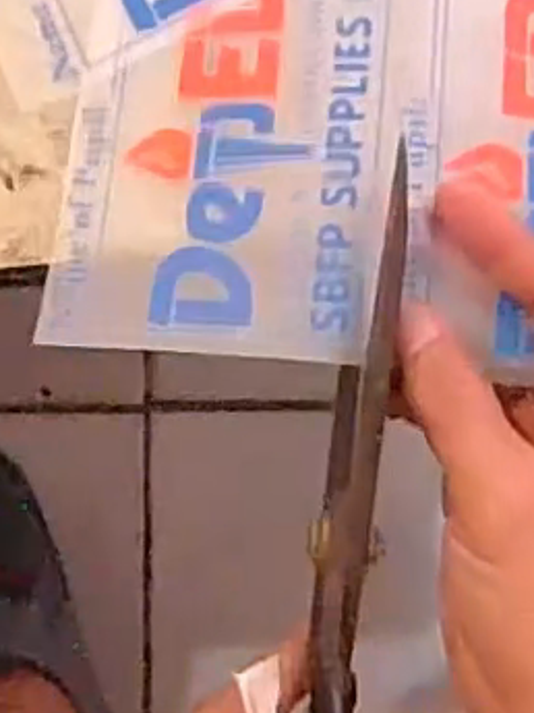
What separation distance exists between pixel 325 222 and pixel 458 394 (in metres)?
0.066

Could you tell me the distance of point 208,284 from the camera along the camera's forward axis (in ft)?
1.133

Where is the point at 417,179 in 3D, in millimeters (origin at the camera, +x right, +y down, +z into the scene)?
(44, -53, 341)

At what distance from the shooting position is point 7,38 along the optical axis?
1.233 feet

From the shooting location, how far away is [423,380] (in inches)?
12.50

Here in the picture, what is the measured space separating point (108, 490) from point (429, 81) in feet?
1.480

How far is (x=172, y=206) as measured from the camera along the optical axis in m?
0.354

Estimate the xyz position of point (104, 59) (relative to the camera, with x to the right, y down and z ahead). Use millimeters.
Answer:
(-54, -99, 374)

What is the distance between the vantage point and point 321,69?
1.166 feet

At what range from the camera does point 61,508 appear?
2.401 feet

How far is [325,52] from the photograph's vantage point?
0.356 metres

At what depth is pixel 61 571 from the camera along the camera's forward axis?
2.363 ft

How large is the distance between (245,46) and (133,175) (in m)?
0.055

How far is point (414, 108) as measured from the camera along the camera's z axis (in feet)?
1.144

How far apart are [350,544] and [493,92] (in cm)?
14.4

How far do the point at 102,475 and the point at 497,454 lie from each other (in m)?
0.471

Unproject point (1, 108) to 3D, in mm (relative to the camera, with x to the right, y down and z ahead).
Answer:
(-88, -82, 372)
